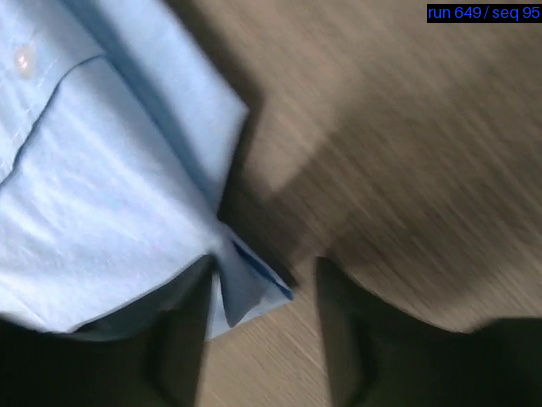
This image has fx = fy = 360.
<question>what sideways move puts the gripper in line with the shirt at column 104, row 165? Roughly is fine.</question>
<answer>Left 3 inches.</answer>
